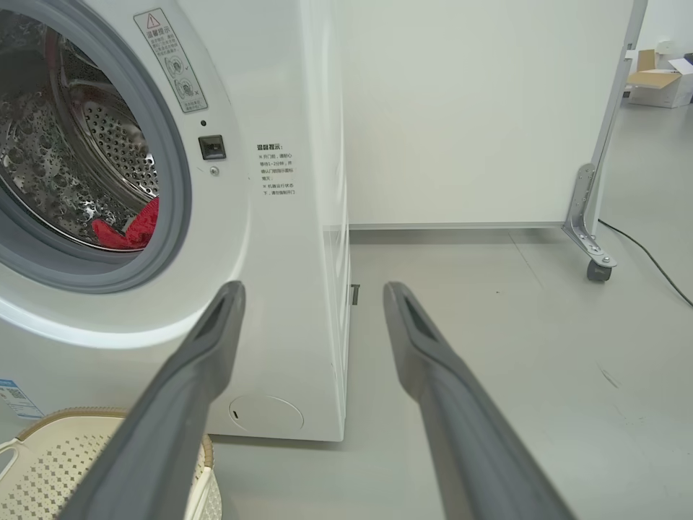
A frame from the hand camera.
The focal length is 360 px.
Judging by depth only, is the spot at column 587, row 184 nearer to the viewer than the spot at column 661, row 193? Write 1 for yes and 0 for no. 1
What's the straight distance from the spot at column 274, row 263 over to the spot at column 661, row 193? distance from the spot at column 274, row 263 to the spot at column 661, row 193 is roughly 144.9 centimetres
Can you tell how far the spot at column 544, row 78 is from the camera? Looking through the camera, the spot at column 544, row 78 is about 81.6 centimetres away.
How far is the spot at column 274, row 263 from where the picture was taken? The picture puts the spot at column 274, row 263 at a depth of 35.1 centimetres.
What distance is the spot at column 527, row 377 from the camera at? The spot at column 527, row 377 sits 63.9 centimetres from the camera.
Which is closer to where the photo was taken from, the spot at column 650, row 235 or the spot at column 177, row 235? Of the spot at column 650, row 235 and the spot at column 177, row 235, the lower depth value goes to the spot at column 177, row 235.
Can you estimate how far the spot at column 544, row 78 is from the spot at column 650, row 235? The distance from the spot at column 650, row 235 to the spot at column 544, row 78 is 56.1 centimetres.
